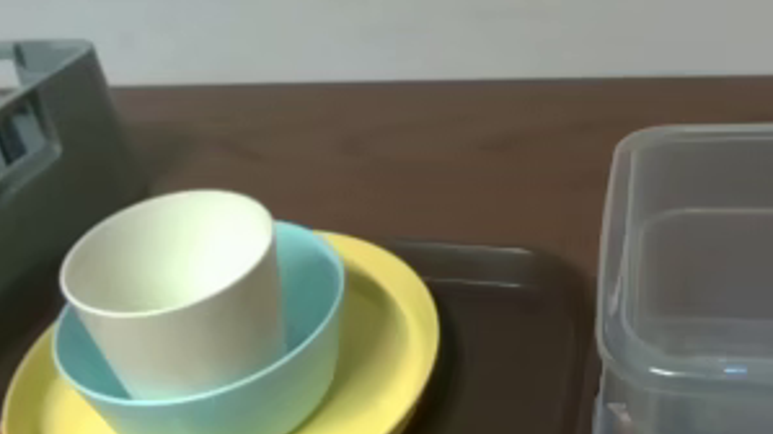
Could you tell me whether the white cup near (169,269) would fit into a gap 50mm wide?
no
How far does the camera sit from the light blue bowl near (221,424), in millimeters?
roughly 304mm
Distance from the light blue bowl near (221,424) to the white cup near (169,269), in millimeters?
roughly 62mm
Let me know the depth of the white cup near (169,269). [millimeters]
roughly 321mm
